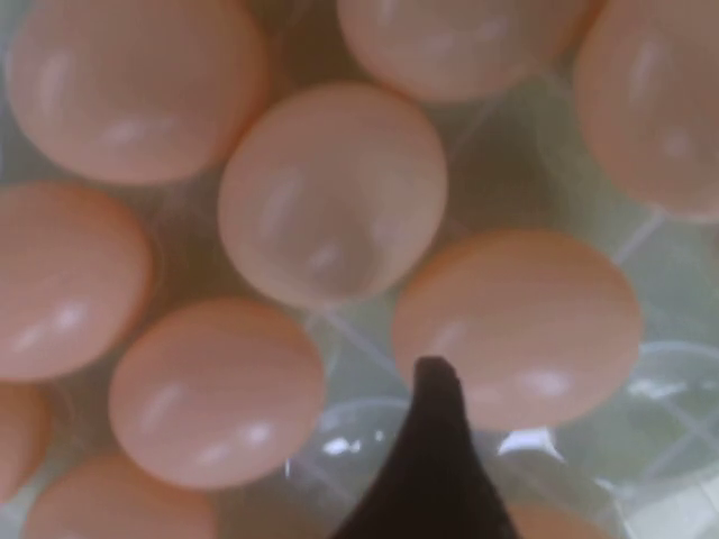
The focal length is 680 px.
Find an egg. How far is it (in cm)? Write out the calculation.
Position in the image: (516, 327)
Edges: (392, 330), (642, 330)
Size in pixels = 642 − 392 = 250 px
Physical size ≈ 5.4 cm
Depth = focal length × physical size ÷ size in pixels = 680 × 5.4 ÷ 250 = 14.7 cm
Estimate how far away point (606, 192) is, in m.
0.167
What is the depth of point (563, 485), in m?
0.191
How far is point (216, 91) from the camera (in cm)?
14.6
